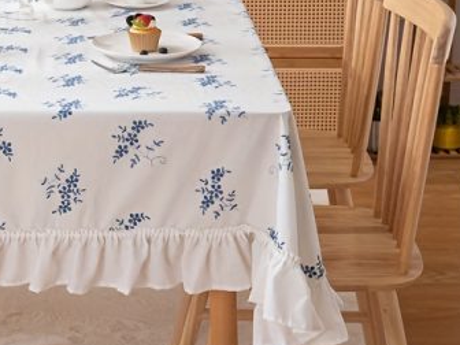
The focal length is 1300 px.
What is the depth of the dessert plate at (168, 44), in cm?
246.3
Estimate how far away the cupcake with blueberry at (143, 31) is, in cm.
239.1
